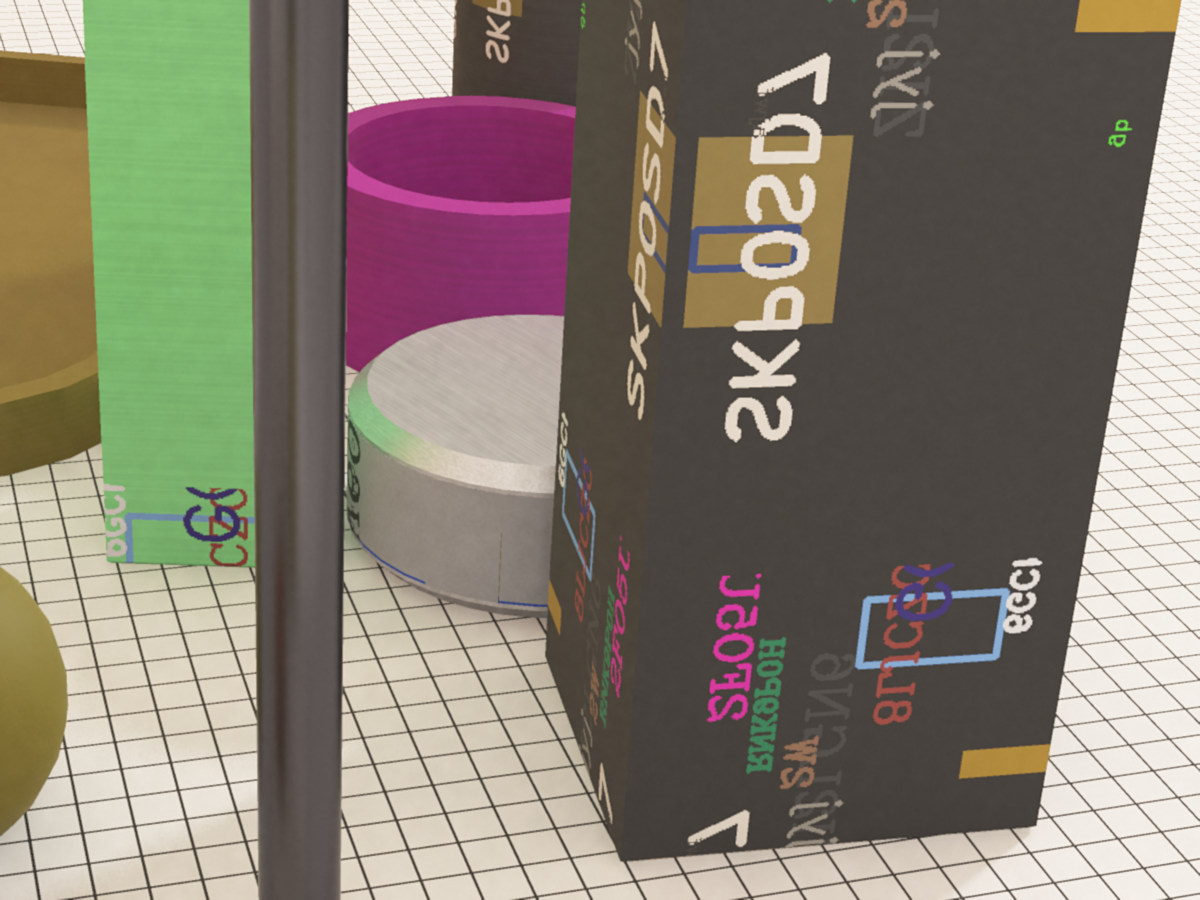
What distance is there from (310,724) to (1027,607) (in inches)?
5.40

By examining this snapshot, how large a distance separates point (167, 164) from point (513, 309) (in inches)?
5.18

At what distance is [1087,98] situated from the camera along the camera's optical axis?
343 millimetres

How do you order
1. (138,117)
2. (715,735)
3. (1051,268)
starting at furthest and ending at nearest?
(138,117)
(715,735)
(1051,268)

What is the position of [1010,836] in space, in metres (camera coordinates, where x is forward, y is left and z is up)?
(0.404, -0.074, -0.069)

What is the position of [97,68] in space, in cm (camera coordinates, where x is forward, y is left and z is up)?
(42.5, 9.5, 7.2)

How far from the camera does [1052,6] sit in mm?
335

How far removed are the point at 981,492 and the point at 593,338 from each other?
0.07 metres

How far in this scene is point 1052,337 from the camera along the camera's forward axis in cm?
36.0

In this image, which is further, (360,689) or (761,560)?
(360,689)

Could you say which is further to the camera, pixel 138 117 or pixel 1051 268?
pixel 138 117

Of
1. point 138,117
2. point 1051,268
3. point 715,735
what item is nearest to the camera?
point 1051,268

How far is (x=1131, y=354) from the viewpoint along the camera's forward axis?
23.85 inches

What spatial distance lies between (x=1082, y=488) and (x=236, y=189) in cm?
17.3

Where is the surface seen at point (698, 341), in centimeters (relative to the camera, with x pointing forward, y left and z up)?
(34.7, -1.5, 1.7)

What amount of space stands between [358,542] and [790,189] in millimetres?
171

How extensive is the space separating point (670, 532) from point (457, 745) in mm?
81

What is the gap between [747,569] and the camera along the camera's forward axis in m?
0.37

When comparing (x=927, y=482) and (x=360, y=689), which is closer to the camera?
(x=927, y=482)

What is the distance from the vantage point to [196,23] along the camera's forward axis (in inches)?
16.60

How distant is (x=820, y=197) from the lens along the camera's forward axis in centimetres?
34.1

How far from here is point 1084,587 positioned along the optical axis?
48.8 cm

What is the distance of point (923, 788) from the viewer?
0.40m
